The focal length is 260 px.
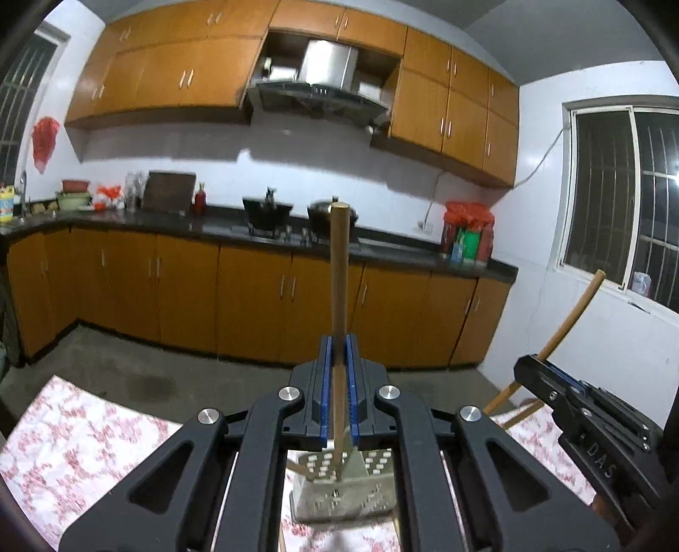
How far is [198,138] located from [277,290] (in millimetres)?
1296

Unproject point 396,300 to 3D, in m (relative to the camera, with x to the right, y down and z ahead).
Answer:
(0.331, 0.145, 1.486)

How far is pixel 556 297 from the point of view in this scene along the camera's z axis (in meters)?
1.240

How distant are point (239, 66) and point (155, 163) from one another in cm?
96.2

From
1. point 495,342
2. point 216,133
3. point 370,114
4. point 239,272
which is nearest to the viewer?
point 239,272

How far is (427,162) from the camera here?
1.813 metres

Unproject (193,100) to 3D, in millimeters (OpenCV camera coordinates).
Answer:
(-869, -1047, 1129)

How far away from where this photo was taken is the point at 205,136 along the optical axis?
5.004 feet

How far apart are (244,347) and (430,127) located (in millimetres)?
1797

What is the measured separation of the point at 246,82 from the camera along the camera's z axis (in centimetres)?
116.3

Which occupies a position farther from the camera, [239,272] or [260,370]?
[260,370]

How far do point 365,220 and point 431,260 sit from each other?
57.5cm

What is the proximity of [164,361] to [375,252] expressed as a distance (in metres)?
1.438

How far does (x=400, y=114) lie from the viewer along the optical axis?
1.392m

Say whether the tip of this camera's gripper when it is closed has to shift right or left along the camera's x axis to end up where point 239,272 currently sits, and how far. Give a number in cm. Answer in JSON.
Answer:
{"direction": "left", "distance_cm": 51.0}

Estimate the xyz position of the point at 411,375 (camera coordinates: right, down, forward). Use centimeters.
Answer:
(50.0, 68.6, 165.7)

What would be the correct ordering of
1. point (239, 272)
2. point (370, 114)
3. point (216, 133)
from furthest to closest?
point (216, 133), point (370, 114), point (239, 272)

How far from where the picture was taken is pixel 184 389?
3.601ft

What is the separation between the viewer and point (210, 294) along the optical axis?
4.196 feet

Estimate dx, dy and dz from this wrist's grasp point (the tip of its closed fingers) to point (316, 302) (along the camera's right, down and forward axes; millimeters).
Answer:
(-118, 106, 1269)

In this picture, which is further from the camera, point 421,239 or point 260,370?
point 421,239

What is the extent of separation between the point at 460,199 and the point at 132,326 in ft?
8.663

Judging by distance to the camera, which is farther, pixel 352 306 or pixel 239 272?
pixel 352 306

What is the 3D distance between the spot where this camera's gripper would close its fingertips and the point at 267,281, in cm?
124.3

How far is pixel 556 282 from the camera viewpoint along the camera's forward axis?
1.256m

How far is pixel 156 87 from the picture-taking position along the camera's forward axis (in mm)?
1026

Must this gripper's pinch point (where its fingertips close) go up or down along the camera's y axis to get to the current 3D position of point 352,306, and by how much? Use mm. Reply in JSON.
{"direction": "down", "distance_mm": 137}
